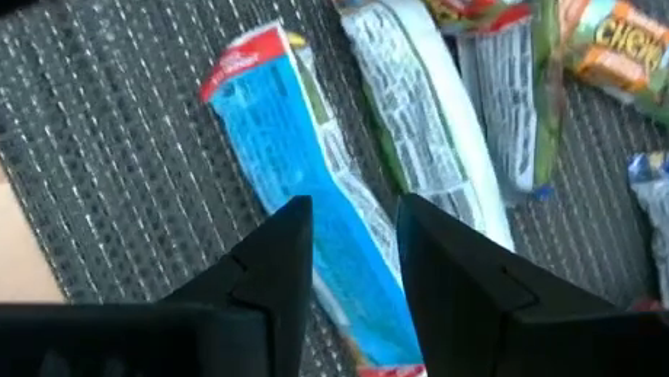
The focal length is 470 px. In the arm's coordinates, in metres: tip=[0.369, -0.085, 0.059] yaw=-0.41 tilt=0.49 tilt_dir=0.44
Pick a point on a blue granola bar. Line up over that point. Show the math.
Blue granola bar: at (300, 184)
Spot straight below the gripper: (287, 191)
Gap right in the picture ≈ 0.001 m
Gap up in the picture ≈ 0.004 m
Picture right, in the arm's axes = (cos(yaw), sin(yaw)) = (cos(-0.41), sin(-0.41)) = (0.917, -0.399)
Picture up, in the arm's axes = (-sin(yaw), cos(yaw)) = (0.399, 0.917)
Move = gap right × picture right + gap up × picture up = 0.001 × (0.917, -0.399) + 0.004 × (0.399, 0.917) = (0.003, 0.003) m
Target = tip + move = (0.369, -0.085) + (0.003, 0.003) = (0.372, -0.082) m
Length of the move = √(0.003² + 0.003²) = 0.004 m
Lined up already (within 0.02 m)? 0.004 < 0.02, so yes
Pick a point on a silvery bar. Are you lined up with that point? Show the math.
Silvery bar: at (419, 108)
Spot straight below the gripper: (287, 191)
Gap right in the picture ≈ 0.042 m
Gap up in the picture ≈ 0.029 m
Picture right, in the arm's axes = (cos(yaw), sin(yaw)) = (cos(-0.41), sin(-0.41)) = (0.917, -0.399)
Picture up, in the arm's axes = (-sin(yaw), cos(yaw)) = (0.399, 0.917)
Move = gap right × picture right + gap up × picture up = 0.042 × (0.917, -0.399) + 0.029 × (0.399, 0.917) = (0.050, 0.010) m
Target = tip + move = (0.369, -0.085) + (0.050, 0.010) = (0.419, -0.075) m
Length of the move = √(0.050² + 0.010²) = 0.051 m
Lined up (within 0.02 m)? 0.051 ≥ 0.02, so no
